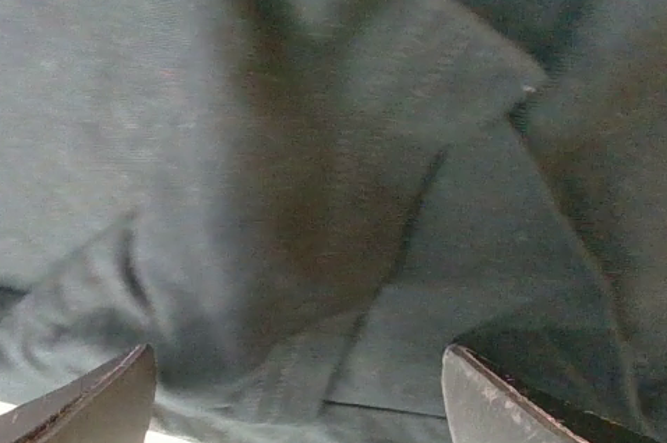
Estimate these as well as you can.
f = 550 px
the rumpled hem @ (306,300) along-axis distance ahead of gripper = 1.7 centimeters
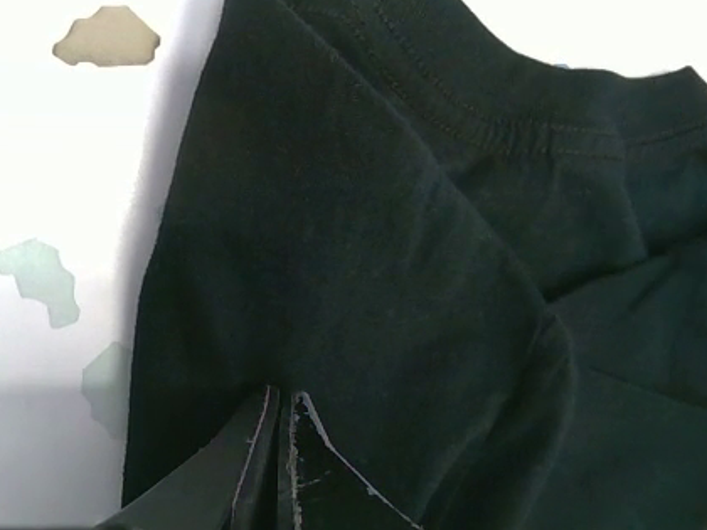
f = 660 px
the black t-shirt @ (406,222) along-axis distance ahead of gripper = 3.5 centimeters
